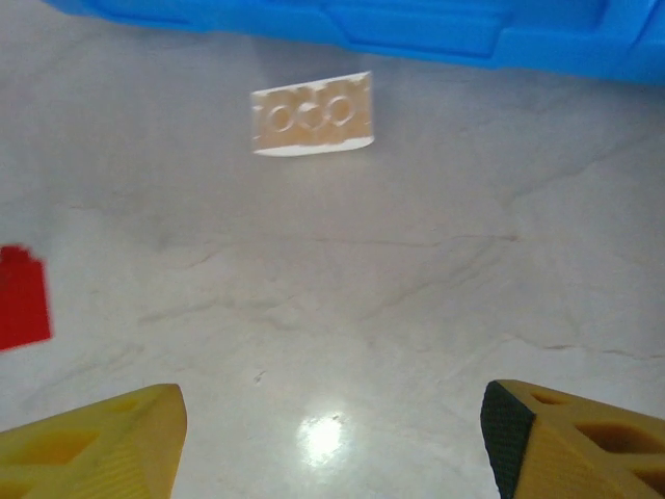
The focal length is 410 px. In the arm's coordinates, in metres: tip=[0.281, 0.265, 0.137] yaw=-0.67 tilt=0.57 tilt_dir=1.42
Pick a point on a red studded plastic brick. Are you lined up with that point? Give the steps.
Red studded plastic brick: at (24, 309)
Where the gripper would land: (408, 324)
Gap right in the image ≈ -0.159 m
Gap up in the image ≈ 0.013 m
Image right, in the arm's axes = (cos(yaw), sin(yaw)) = (cos(-0.67), sin(-0.67)) = (0.784, -0.621)
Image up, in the arm's axes = (-sin(yaw), cos(yaw)) = (0.621, 0.784)
Move = gap right * image right + gap up * image up = -0.159 * (0.784, -0.621) + 0.013 * (0.621, 0.784) = (-0.117, 0.109) m
Target = tip + move = (0.281, 0.265) + (-0.117, 0.109) = (0.164, 0.374) m
Length of the move = sqrt((-0.117)^2 + 0.109^2) = 0.160 m
Lined up (within 0.02 m)? 0.160 >= 0.02, so no
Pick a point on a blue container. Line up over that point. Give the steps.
Blue container: at (601, 38)
Where the gripper would land: (408, 324)
Gap right in the image ≈ 0.073 m
Gap up in the image ≈ 0.104 m
Image right, in the arm's axes = (cos(yaw), sin(yaw)) = (cos(-0.67), sin(-0.67)) = (0.784, -0.621)
Image up, in the arm's axes = (-sin(yaw), cos(yaw)) = (0.621, 0.784)
Move = gap right * image right + gap up * image up = 0.073 * (0.784, -0.621) + 0.104 * (0.621, 0.784) = (0.122, 0.036) m
Target = tip + move = (0.281, 0.265) + (0.122, 0.036) = (0.403, 0.301) m
Length of the move = sqrt(0.122^2 + 0.036^2) = 0.127 m
Lined up to begin with (within 0.02 m)? 0.127 >= 0.02, so no
